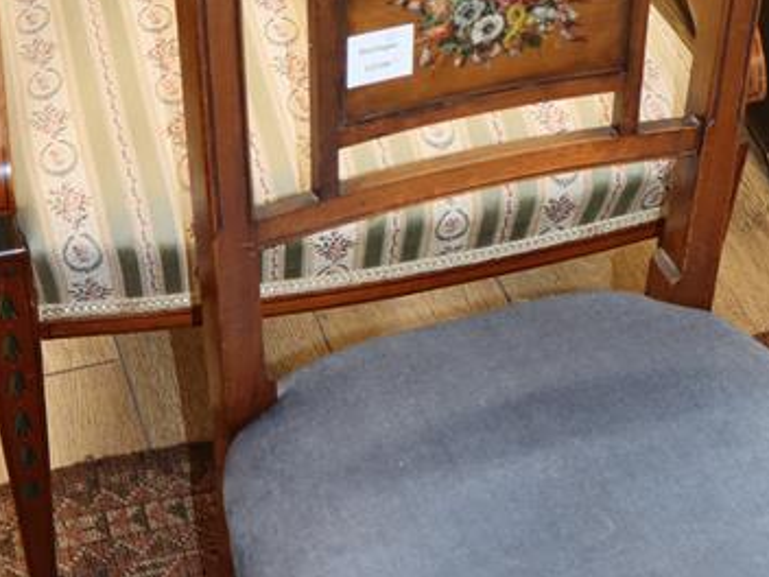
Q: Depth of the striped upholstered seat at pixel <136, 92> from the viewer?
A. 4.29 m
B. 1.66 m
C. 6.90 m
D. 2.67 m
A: B
